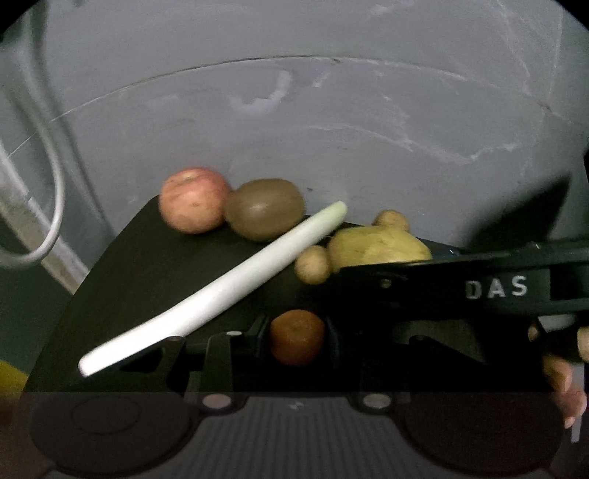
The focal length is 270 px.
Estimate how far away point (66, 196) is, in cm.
35.5
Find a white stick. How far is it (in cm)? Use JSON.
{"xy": [217, 296], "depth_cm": 19.0}
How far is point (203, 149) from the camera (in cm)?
24.5
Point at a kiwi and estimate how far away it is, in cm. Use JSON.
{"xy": [262, 210], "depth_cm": 21.6}
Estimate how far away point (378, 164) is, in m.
0.197
